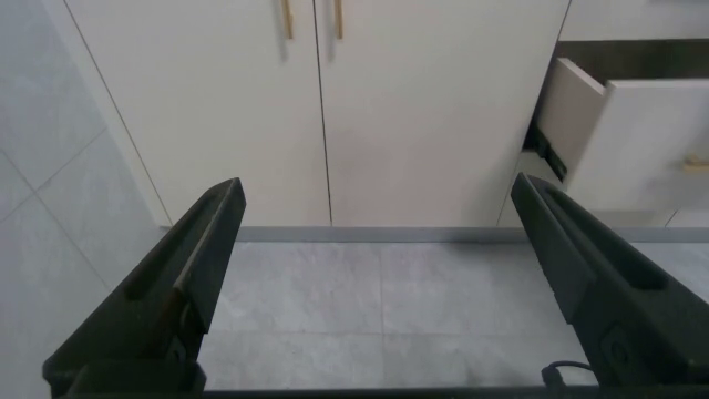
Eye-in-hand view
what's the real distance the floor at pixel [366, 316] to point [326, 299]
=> approx. 4.2 inches
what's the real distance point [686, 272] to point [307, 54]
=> approx. 42.2 inches
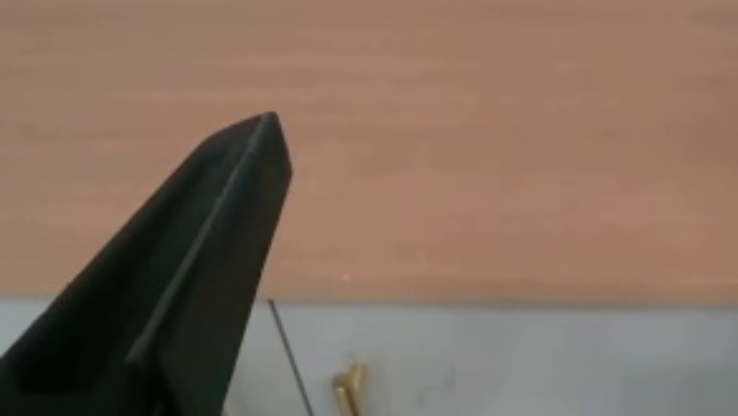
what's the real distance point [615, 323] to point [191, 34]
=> approx. 14.3 inches
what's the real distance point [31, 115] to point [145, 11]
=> approx. 5.0 inches
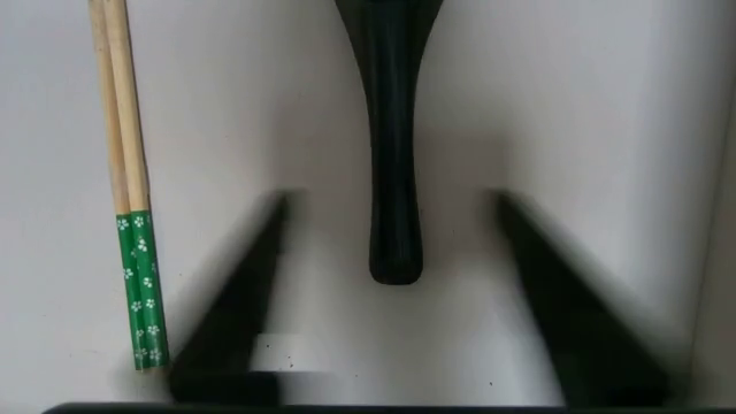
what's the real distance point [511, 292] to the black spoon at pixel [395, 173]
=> approx. 3.0 inches
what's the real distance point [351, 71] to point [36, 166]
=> approx. 6.0 inches
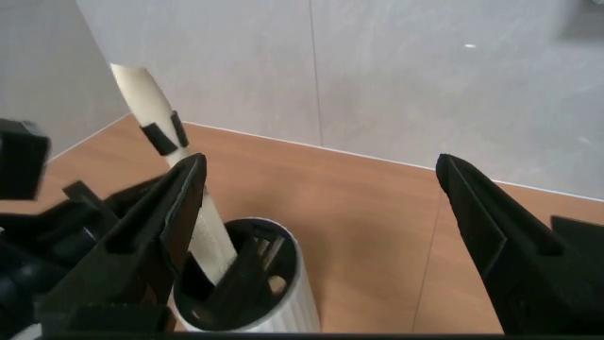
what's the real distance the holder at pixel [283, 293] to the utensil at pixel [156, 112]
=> approx. 8.1 inches
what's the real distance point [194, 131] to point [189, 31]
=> approx. 12.1 inches
